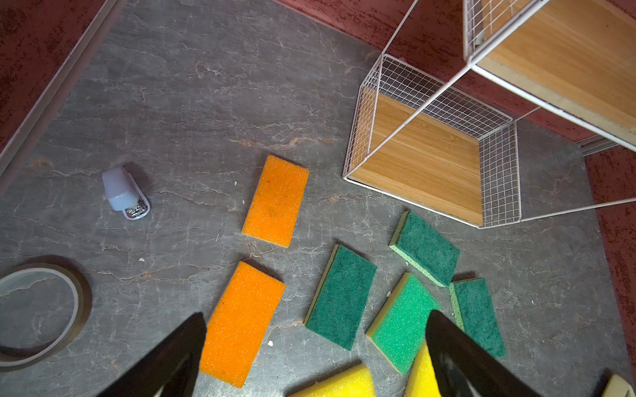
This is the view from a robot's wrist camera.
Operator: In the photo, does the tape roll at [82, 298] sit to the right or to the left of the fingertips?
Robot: Left.
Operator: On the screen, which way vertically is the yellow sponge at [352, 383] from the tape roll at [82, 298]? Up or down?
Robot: Down.
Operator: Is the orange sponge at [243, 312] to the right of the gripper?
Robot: No.
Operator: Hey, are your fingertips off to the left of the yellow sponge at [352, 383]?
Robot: Yes.
